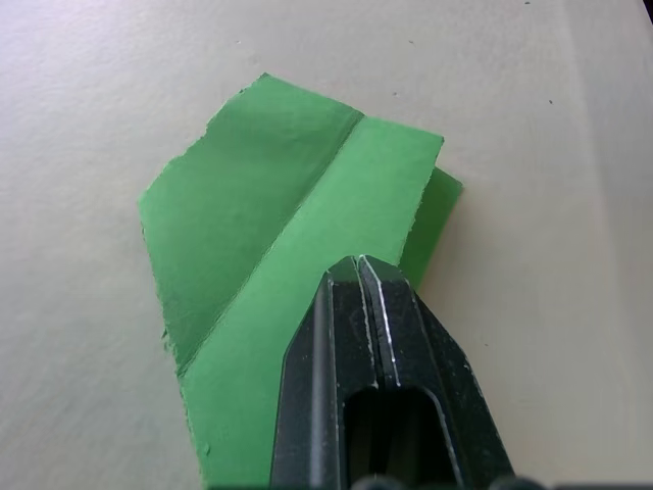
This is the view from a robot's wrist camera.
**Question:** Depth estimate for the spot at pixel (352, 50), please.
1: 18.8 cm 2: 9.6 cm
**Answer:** 1

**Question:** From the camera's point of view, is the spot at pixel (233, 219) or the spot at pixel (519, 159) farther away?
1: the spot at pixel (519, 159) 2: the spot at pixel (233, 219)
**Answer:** 1

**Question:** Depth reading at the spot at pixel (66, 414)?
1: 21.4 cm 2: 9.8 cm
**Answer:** 2

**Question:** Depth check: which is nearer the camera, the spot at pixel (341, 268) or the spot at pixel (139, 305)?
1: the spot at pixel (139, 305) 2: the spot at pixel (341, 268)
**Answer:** 2

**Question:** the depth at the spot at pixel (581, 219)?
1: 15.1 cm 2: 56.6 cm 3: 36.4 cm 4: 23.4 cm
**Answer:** 1

